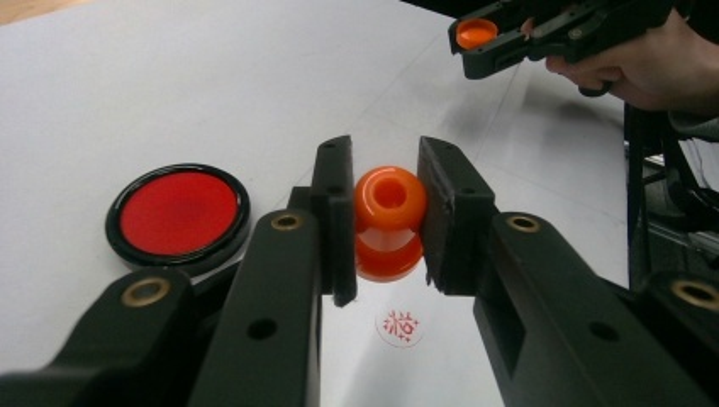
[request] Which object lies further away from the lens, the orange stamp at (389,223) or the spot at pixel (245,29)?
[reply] spot at pixel (245,29)
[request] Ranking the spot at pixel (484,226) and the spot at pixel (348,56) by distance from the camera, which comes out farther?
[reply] spot at pixel (348,56)
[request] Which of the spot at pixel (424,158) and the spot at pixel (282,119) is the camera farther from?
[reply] spot at pixel (282,119)
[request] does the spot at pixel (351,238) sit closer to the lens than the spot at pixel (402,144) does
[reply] Yes
